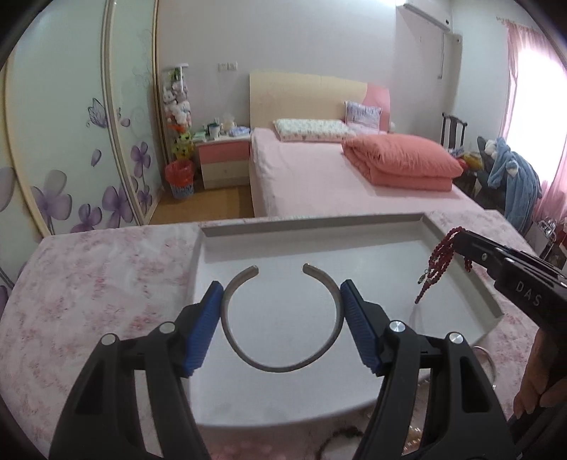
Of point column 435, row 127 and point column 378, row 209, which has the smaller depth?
Point column 378, row 209.
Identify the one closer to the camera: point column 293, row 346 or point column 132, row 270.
Point column 293, row 346.
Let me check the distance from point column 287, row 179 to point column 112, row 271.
Roughly 0.986 m.
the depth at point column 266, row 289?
Roughly 0.221 m.
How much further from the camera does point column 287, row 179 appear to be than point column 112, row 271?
Roughly 0.898 m.
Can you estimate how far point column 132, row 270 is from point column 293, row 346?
Roughly 0.215 m.
